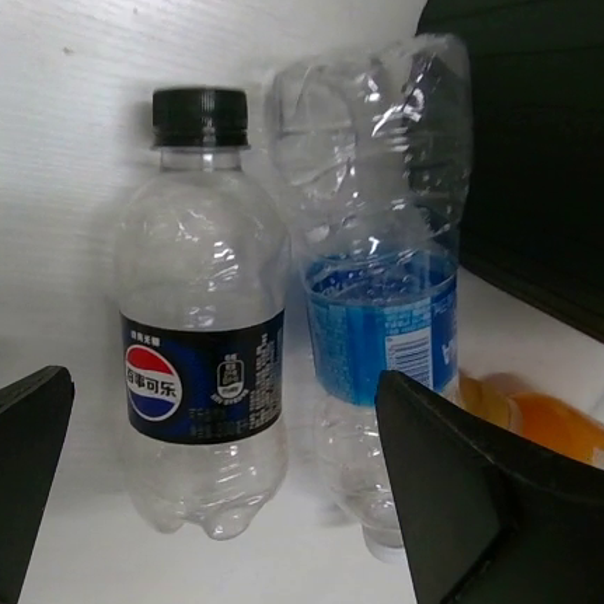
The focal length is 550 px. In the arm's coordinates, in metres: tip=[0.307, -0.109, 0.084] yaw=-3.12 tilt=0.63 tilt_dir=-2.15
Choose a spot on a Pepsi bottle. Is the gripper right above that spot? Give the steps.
Pepsi bottle: at (202, 236)
Where the gripper would land: (201, 356)
Gap right in the image ≈ 0.006 m
Gap up in the image ≈ 0.034 m
Image right, in the arm's axes = (cos(yaw), sin(yaw)) = (cos(-3.12), sin(-3.12)) = (-1.000, -0.022)
Image up, in the arm's axes = (-sin(yaw), cos(yaw)) = (0.022, -1.000)
Move = gap right × image right + gap up × image up = 0.006 × (-1.000, -0.022) + 0.034 × (0.022, -1.000) = (-0.005, -0.034) m
Target = tip + move = (0.307, -0.109) + (-0.005, -0.034) = (0.302, -0.143) m
Distance to move = √((-0.005)² + (-0.034)²) = 0.034 m
Lined up (within 0.02 m)? 0.034 ≥ 0.02, so no
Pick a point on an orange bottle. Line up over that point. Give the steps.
Orange bottle: at (533, 415)
Where the gripper would land: (201, 356)
Gap right in the image ≈ 0.180 m
Gap up in the image ≈ -0.077 m
Image right, in the arm's axes = (cos(yaw), sin(yaw)) = (cos(-3.12), sin(-3.12)) = (-1.000, -0.022)
Image up, in the arm's axes = (-sin(yaw), cos(yaw)) = (0.022, -1.000)
Move = gap right × image right + gap up × image up = 0.180 × (-1.000, -0.022) + (-0.077) × (0.022, -1.000) = (-0.182, 0.073) m
Target = tip + move = (0.307, -0.109) + (-0.182, 0.073) = (0.125, -0.036) m
Distance to move = √((-0.182)² + 0.073²) = 0.196 m
Lined up to begin with (within 0.02 m)? 0.196 ≥ 0.02, so no
